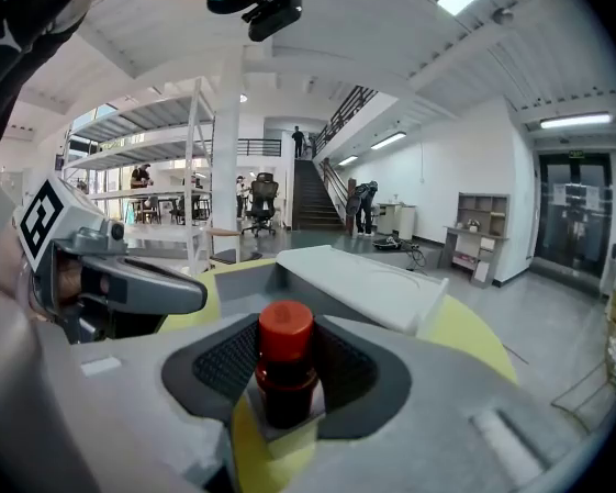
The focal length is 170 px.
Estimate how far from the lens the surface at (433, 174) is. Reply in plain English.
About 2.82 m.
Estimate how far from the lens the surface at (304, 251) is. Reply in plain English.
About 0.33 m.
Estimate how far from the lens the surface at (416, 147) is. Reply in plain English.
About 3.08 m.
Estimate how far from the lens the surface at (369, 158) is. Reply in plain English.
About 4.83 m.
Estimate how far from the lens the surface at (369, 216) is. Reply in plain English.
About 3.47 m.
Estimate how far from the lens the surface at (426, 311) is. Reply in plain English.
About 0.14 m.
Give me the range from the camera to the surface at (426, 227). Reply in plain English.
About 3.15 m.
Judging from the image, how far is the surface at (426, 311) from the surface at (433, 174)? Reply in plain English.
approx 3.93 m
